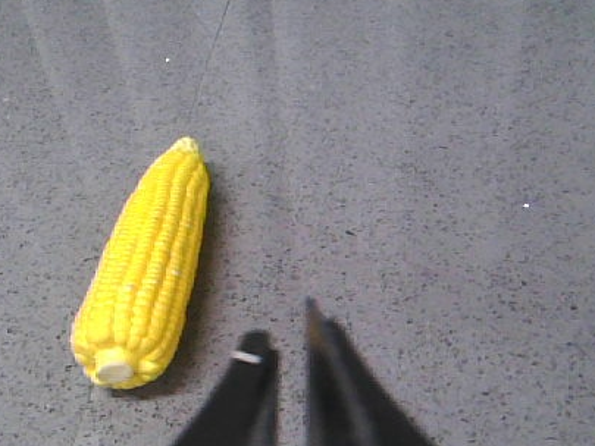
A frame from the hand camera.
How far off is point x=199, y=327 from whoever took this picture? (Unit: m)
0.380 m.

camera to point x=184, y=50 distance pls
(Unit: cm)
Close to 61.9 cm.

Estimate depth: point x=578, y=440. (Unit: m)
Around 0.319 m.

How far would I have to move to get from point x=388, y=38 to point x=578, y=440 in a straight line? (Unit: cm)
That's roughly 38.6 cm.

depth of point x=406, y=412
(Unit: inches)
The camera is 3.7 in from point x=406, y=412.

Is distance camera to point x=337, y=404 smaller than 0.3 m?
Yes

